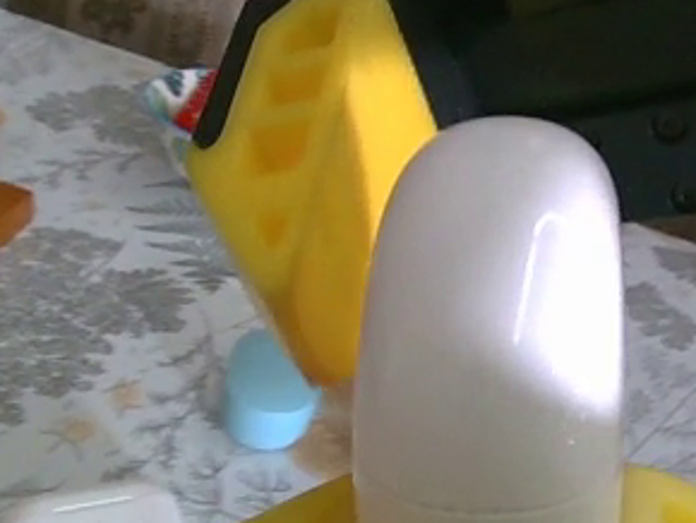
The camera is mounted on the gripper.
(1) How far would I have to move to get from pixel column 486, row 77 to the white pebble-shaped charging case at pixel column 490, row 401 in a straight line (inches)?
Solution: 4.5
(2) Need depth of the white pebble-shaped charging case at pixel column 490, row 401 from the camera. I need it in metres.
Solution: 0.062
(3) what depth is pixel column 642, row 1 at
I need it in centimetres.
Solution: 14.7
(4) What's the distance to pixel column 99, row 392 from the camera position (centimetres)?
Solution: 42.3
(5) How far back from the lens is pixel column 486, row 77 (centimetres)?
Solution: 16.8
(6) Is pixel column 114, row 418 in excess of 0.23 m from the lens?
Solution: Yep.
